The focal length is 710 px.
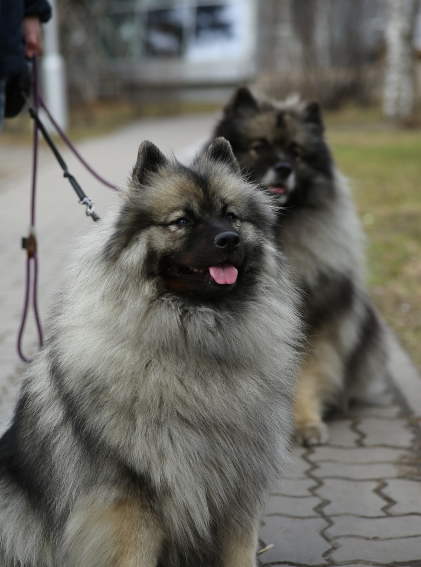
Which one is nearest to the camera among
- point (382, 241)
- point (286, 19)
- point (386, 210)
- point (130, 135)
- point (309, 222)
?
point (309, 222)

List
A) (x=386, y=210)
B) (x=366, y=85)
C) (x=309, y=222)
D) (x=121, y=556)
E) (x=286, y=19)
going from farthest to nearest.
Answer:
(x=286, y=19) → (x=366, y=85) → (x=386, y=210) → (x=309, y=222) → (x=121, y=556)

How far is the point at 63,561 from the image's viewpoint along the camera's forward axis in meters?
2.75

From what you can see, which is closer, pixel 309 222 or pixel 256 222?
pixel 256 222

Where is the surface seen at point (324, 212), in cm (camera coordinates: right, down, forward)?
(77, -48, 480)

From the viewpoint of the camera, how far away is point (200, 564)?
2.89 metres

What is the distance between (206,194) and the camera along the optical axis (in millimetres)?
2836

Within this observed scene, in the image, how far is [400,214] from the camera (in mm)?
10398

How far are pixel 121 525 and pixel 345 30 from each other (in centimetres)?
2574

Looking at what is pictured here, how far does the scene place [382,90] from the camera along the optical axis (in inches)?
998

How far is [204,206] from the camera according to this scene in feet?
9.27

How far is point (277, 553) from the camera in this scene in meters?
3.21

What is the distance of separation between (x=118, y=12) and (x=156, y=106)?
23.9 feet

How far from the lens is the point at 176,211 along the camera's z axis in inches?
109

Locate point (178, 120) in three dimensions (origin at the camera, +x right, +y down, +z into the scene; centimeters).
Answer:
(-105, -533, 2339)

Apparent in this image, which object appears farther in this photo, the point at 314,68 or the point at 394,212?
the point at 314,68

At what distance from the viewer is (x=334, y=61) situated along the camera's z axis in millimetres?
24750

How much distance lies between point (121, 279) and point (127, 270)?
42 millimetres

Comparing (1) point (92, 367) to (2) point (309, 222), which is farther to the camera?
(2) point (309, 222)

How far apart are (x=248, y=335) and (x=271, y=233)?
0.45 m

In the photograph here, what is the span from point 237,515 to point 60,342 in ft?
3.15

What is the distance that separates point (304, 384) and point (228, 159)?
1996 millimetres

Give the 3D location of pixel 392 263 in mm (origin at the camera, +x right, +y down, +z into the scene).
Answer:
(2098, -235, 8234)
